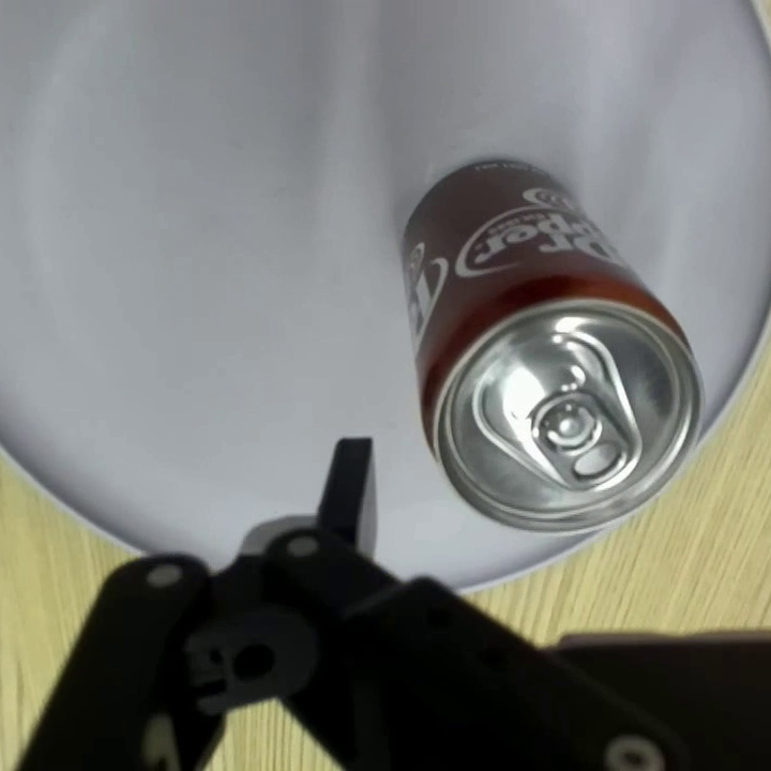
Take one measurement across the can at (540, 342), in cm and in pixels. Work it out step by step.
Physical span ~ 5.3 cm
Opposite edges: (427, 439), (629, 268)
Span in the image = sqrt((629 - 427)**2 + (439 - 268)**2) = 265 px
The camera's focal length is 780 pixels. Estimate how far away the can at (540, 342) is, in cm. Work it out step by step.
Depth = focal length * physical span / span in the image = 780 * 5.3 / 265 = 15.6 cm
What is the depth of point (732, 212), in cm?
23.7
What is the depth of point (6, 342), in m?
0.25
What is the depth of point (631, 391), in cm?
15.2
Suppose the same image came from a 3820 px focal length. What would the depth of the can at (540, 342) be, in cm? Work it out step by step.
Depth = focal length * physical span / span in the image = 3820 * 5.3 / 265 = 76.4 cm
